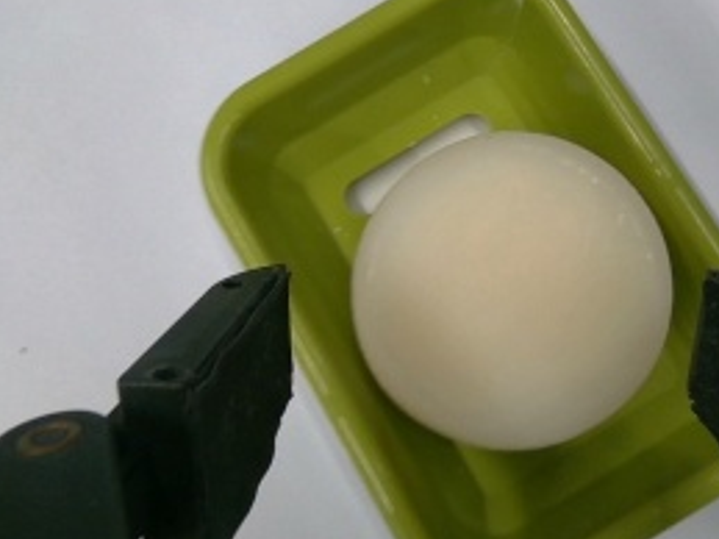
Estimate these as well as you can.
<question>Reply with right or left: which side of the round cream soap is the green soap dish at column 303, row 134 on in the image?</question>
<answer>Left.</answer>
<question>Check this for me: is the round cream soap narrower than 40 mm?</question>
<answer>Nope.</answer>
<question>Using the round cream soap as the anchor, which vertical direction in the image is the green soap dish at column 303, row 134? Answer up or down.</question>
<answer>Up.</answer>
